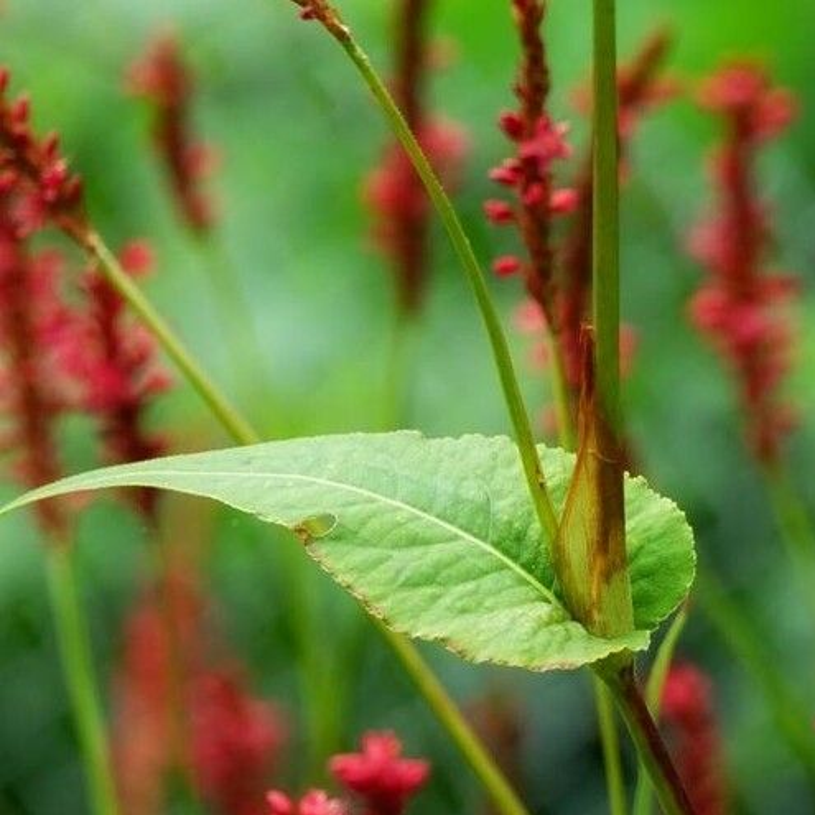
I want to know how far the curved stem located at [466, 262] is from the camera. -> ~0.408 metres
